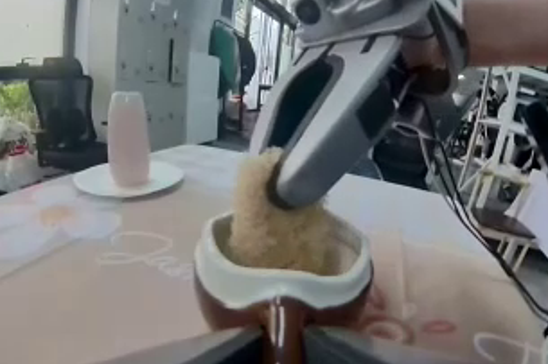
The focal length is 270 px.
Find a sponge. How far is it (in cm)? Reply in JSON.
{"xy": [270, 239], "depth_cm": 13.6}
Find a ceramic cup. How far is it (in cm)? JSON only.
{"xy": [281, 302], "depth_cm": 11.0}
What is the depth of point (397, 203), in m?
0.403
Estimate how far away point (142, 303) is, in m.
0.167
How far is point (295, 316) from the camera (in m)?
0.108
